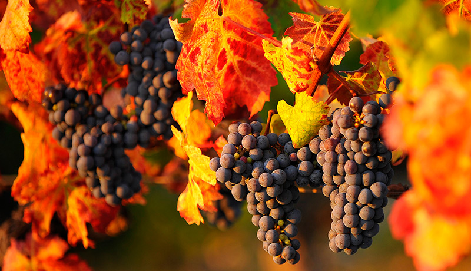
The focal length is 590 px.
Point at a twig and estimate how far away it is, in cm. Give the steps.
Location: (328, 55)
Edge pixels: (308, 95), (349, 11)
Span in the image = √((349 - 308)² + (95 - 11)²) = 93 px
Actual span ≈ 7.6 cm
Depth = focal length · actual span / span in the image = 590 · 7.6 / 93 = 48.2 cm
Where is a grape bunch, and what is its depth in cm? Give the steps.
Location: (355, 172)
Edge pixels: (352, 253), (357, 97)
Span in the image = √((357 - 352)² + (253 - 97)²) = 156 px
Actual span ≈ 12.4 cm
Depth = focal length · actual span / span in the image = 590 · 12.4 / 156 = 46.9 cm
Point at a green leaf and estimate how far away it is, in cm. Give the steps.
Location: (303, 118)
Edge pixels: (296, 148), (308, 96)
Span in the image = √((308 - 296)² + (148 - 96)²) = 53 px
Actual span ≈ 4.4 cm
Depth = focal length · actual span / span in the image = 590 · 4.4 / 53 = 49.0 cm
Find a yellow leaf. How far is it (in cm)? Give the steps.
Location: (290, 63)
Edge pixels: (265, 39), (308, 86)
Span in the image = √((308 - 265)² + (86 - 39)²) = 64 px
Actual span ≈ 5.3 cm
Depth = focal length · actual span / span in the image = 590 · 5.3 / 64 = 48.9 cm
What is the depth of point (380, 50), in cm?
57.1
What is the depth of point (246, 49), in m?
0.566
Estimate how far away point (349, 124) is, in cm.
45.8
